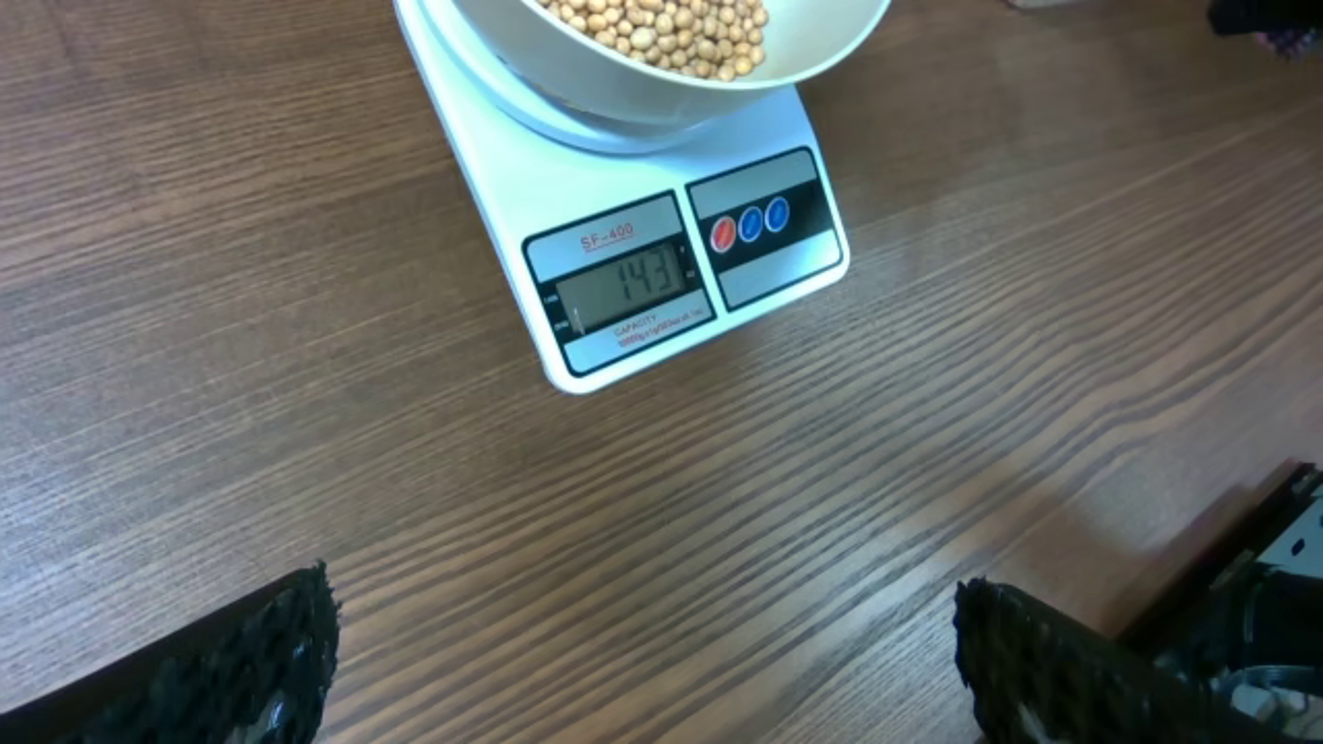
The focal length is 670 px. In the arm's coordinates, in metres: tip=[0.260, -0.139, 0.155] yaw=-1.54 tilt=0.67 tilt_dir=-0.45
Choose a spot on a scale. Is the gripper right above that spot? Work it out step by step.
Scale: pixel (668, 230)
Going straight down, the gripper lands at: (502, 516)
Offset right in the image ≈ 0.057 m
Offset up in the image ≈ 0.112 m
Image right, in the arm's axes = (cos(yaw), sin(yaw)) = (cos(-1.54), sin(-1.54)) = (0.031, -1.000)
Image up, in the arm's axes = (-sin(yaw), cos(yaw)) = (1.000, 0.031)
Move = offset right × image right + offset up × image up = 0.057 × (0.031, -1.000) + 0.112 × (1.000, 0.031) = (0.114, -0.054) m
Target = tip + move = (0.260, -0.139) + (0.114, -0.054) = (0.374, -0.193) m
Distance to move = √(0.114² + (-0.054)²) = 0.126 m
Lined up (within 0.02 m)? 0.126 ≥ 0.02, so no
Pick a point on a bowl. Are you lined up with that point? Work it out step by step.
Bowl: pixel (604, 83)
Going straight down, the gripper lands at: (502, 516)
Offset right in the image ≈ 0.013 m
Offset up in the image ≈ 0.129 m
Image right, in the arm's axes = (cos(yaw), sin(yaw)) = (cos(-1.54), sin(-1.54)) = (0.031, -1.000)
Image up, in the arm's axes = (-sin(yaw), cos(yaw)) = (1.000, 0.031)
Move = offset right × image right + offset up × image up = 0.013 × (0.031, -1.000) + 0.129 × (1.000, 0.031) = (0.129, -0.009) m
Target = tip + move = (0.260, -0.139) + (0.129, -0.009) = (0.389, -0.148) m
Distance to move = √(0.129² + (-0.009)²) = 0.129 m
Lined up (within 0.02 m)? 0.129 ≥ 0.02, so no
